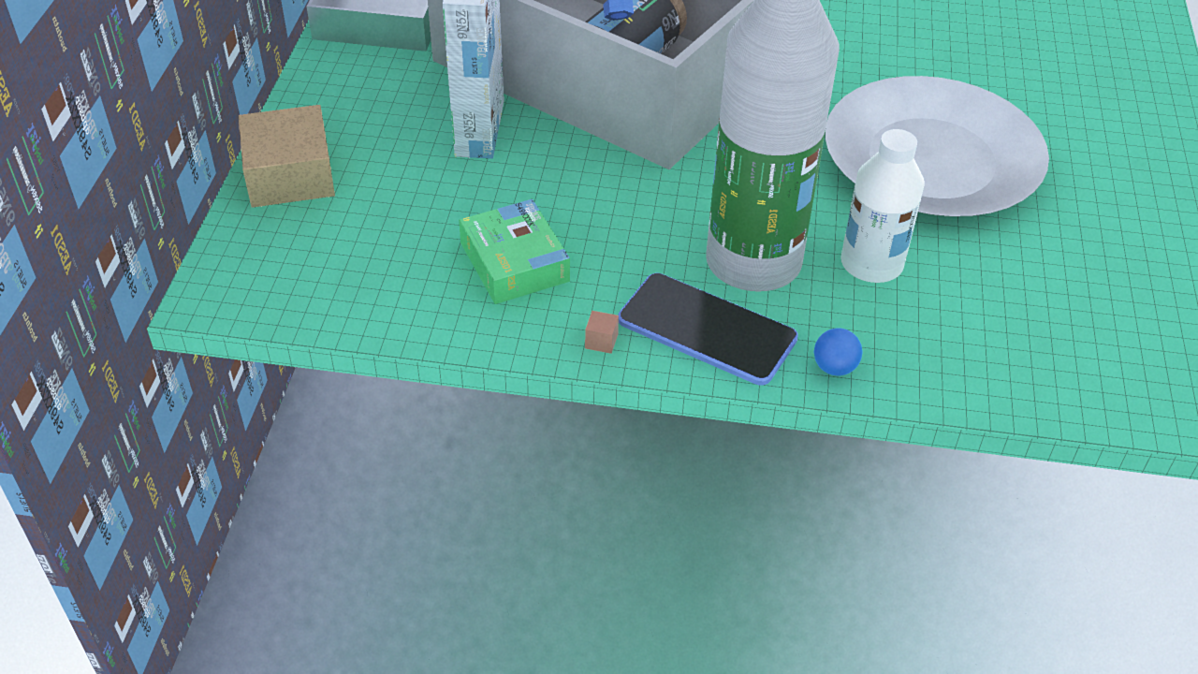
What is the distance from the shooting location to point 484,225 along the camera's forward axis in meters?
1.220

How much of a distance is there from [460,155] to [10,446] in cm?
52.9

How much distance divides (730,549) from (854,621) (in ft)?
0.671

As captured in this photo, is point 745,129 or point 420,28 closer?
point 745,129

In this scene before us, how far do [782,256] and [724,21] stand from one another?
0.255 m

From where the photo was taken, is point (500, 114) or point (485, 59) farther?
point (500, 114)

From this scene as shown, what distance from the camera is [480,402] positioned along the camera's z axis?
7.107 ft

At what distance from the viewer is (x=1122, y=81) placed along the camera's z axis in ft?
4.698

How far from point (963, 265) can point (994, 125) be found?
20.1 cm

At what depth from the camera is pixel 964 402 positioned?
3.689 ft

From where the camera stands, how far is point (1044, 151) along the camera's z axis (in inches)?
51.80

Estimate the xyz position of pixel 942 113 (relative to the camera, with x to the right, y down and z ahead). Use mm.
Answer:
(348, -226, 1379)

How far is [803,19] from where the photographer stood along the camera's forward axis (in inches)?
40.47

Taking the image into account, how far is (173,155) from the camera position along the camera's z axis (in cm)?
164.1

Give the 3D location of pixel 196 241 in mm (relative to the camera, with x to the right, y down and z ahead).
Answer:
(-368, -87, 1243)

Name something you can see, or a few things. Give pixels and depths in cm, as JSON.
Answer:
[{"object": "block", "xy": [601, 331], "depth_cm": 114.1}, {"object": "nut", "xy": [618, 9], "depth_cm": 133.3}]

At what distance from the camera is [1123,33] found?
4.899 feet

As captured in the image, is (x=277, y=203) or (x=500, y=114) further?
(x=500, y=114)
